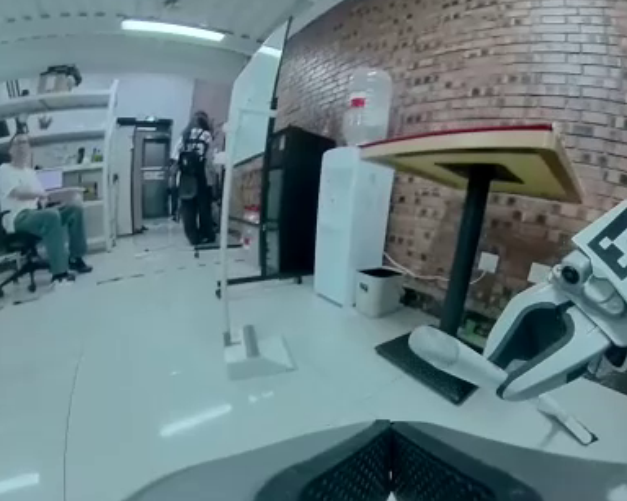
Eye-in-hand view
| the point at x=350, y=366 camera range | 0.811 m |
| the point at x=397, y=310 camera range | 1.310 m |
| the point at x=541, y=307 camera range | 0.159 m |
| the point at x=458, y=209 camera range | 1.126 m |
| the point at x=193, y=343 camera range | 0.962 m |
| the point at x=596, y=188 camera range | 0.587 m |
